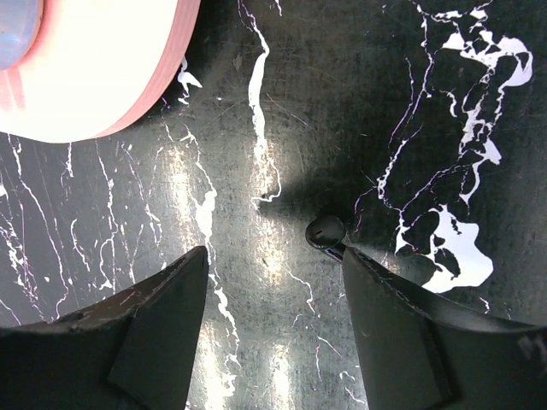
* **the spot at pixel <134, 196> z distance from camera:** 0.20 m.
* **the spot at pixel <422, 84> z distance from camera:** 0.13 m.
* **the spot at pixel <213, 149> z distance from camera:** 0.17 m.
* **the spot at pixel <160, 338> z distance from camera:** 0.09 m.
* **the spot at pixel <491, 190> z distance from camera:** 0.13 m.
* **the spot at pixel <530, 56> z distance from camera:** 0.11 m.
